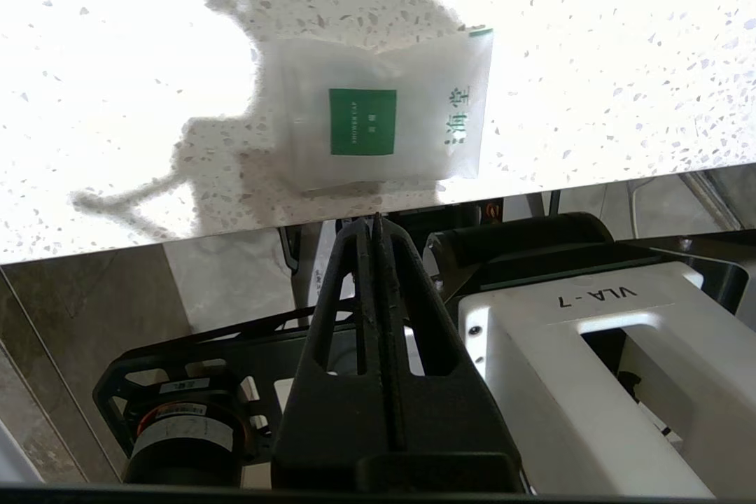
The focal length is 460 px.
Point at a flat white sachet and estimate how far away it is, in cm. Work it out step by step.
Position in the image: (379, 115)
Edge pixels: (281, 115), (484, 105)
Span in the image = sqrt((484 - 281)^2 + (115 - 105)^2) = 203 px
Actual span: about 9.0 cm
Depth = focal length * actual span / span in the image = 460 * 9.0 / 203 = 20.4 cm
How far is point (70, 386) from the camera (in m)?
0.720
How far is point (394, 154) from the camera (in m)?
0.204
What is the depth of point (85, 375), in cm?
76.5
